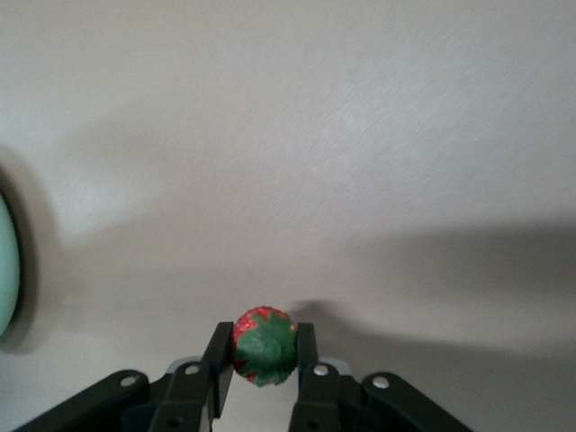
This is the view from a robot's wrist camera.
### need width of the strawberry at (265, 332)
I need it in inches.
Approximately 1.0 in.

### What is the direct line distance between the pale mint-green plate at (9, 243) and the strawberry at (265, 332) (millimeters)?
Approximately 268 mm.

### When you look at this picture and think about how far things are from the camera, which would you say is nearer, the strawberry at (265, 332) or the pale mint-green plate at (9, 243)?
The strawberry.

